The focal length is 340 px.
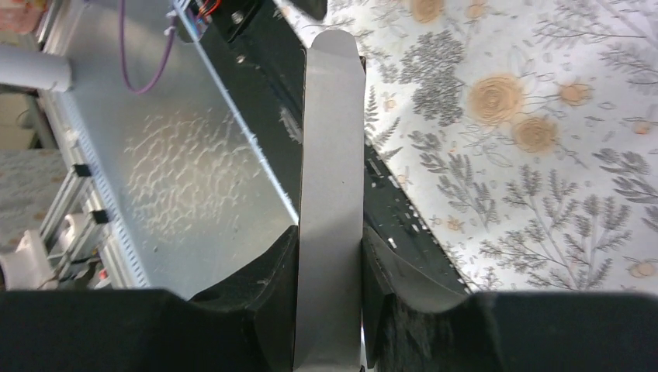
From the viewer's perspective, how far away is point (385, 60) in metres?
0.324

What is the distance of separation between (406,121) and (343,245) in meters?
0.222

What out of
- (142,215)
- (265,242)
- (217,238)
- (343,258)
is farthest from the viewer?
(142,215)

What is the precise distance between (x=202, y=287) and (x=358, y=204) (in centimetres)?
44.2

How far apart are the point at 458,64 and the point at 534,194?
12.6cm

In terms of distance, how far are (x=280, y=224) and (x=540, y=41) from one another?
31.1 cm

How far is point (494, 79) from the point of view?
27.6 cm

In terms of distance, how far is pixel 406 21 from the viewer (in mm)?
311

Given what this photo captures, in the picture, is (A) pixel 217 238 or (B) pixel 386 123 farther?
(A) pixel 217 238

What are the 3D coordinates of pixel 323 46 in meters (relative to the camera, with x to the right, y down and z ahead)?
(-0.003, -0.055, 0.127)

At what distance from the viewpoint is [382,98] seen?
0.329 metres

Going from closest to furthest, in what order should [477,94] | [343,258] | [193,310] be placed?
1. [193,310]
2. [343,258]
3. [477,94]

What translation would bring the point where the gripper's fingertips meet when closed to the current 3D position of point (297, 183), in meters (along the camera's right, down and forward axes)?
(-0.039, -0.026, 0.237)

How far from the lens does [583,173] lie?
24.9cm

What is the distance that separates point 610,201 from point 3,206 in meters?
2.337

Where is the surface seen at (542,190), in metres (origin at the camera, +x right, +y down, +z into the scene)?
(0.167, 0.000, 0.264)

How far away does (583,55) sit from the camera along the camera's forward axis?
0.244m

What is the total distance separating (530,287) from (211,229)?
1.282 ft

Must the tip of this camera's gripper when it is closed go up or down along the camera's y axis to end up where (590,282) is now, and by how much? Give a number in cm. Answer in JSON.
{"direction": "down", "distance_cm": 5.2}

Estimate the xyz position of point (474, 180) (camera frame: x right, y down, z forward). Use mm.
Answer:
(123, -8, 290)

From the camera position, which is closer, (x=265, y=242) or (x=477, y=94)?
(x=477, y=94)

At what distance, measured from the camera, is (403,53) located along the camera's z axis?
12.37 inches

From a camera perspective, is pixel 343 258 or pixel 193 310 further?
pixel 343 258

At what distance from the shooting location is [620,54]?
0.766 ft

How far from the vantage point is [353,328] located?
123 mm

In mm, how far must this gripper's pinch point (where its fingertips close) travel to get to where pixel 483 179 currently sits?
191

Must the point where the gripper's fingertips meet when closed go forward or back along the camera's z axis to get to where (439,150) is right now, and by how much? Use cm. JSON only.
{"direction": "forward", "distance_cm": 15.5}
